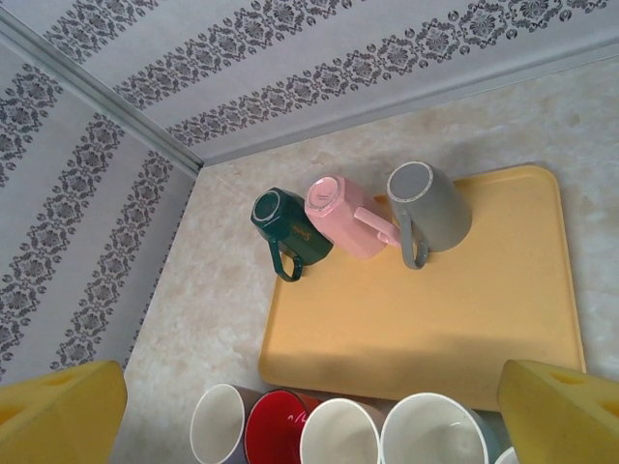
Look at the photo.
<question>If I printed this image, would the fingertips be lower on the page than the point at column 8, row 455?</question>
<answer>Nope.</answer>
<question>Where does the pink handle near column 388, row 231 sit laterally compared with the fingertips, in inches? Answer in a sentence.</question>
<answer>The TCP must translate sideways to align with the pink handle near column 388, row 231, by 3.7 inches right.</answer>
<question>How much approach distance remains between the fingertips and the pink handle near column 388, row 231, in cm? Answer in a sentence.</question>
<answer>To be level with the pink handle near column 388, row 231, the gripper must still advance 34.2 centimeters.</answer>
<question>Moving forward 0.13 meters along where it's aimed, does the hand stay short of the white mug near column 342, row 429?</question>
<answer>yep</answer>
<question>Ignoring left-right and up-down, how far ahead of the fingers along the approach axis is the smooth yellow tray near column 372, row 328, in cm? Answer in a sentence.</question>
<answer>The along-axis distance from the fingertips to the smooth yellow tray near column 372, row 328 works out to 30.5 centimeters.</answer>
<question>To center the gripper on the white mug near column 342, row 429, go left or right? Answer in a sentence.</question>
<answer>To reach the white mug near column 342, row 429, the hand has to go right.</answer>
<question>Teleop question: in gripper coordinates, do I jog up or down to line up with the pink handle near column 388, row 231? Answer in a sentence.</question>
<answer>To aim directly at the pink handle near column 388, row 231, the end effector must shift, in its own frame, down.</answer>
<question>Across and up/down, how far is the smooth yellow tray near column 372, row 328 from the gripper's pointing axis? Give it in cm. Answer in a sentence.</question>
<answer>The in-plane displacement from the gripper axis to the smooth yellow tray near column 372, row 328 amounts to 7.9 centimeters right and 23.4 centimeters down.</answer>
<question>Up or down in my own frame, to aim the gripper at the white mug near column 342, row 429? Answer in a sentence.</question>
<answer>To aim directly at the white mug near column 342, row 429, the end effector must shift, in its own frame, down.</answer>
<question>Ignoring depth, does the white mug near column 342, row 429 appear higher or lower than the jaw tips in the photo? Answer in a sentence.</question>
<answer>The white mug near column 342, row 429 is lower in the photo.</answer>
